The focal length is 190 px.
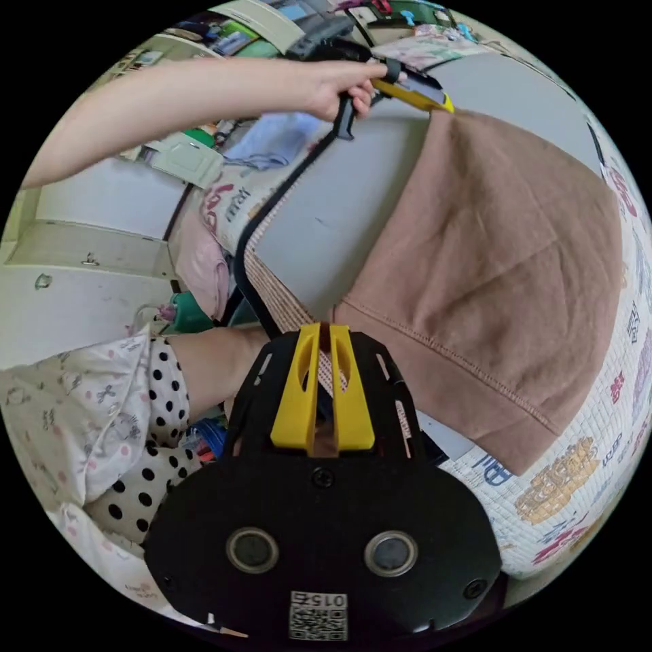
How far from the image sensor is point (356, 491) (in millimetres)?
42

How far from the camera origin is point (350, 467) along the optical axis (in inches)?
1.91

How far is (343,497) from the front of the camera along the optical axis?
1.62 inches

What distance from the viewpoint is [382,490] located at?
0.042 metres
